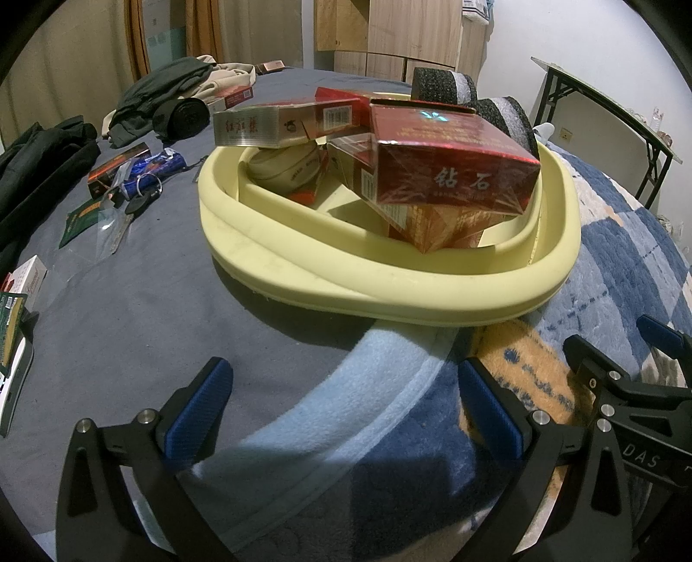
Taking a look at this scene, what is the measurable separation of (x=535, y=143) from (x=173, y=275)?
0.788ft

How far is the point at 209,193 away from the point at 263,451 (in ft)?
0.431

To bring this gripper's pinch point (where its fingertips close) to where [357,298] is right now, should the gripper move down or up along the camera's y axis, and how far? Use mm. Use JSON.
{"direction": "up", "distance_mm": 30}

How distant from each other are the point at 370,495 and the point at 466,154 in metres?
0.121

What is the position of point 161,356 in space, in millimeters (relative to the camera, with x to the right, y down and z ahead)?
(-90, 36, 106)

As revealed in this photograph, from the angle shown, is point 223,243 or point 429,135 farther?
point 223,243

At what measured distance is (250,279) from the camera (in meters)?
0.099

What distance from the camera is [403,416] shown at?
9.4 centimetres

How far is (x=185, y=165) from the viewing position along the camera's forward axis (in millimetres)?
220

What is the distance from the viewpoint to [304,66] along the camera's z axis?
1625 mm

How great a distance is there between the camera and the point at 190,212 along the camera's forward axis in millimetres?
175

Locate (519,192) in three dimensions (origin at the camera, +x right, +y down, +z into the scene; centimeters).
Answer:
(6.1, -3.2, 7.5)

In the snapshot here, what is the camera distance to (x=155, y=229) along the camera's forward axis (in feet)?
0.539

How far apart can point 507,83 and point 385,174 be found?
83.23 inches

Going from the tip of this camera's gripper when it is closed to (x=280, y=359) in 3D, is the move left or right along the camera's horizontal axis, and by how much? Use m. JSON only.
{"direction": "left", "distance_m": 0.027}

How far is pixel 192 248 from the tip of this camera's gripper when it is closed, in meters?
0.115

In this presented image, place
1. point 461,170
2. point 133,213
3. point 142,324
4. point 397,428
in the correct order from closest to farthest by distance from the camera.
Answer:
point 461,170, point 397,428, point 142,324, point 133,213

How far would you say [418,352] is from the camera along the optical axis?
0.095 metres

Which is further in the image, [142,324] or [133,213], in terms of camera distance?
[133,213]

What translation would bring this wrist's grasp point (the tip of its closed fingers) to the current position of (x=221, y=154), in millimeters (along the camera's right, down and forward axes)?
(-89, -129, 33)

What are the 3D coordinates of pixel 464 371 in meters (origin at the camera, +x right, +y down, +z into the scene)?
(0.050, 0.036, 0.099)

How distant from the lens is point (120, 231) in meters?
0.163

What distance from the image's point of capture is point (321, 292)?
9.0 centimetres

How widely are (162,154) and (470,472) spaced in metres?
0.361

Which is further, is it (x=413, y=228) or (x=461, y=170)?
(x=413, y=228)

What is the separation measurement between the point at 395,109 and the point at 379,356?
99mm

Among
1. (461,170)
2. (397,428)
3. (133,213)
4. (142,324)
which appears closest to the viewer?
(461,170)
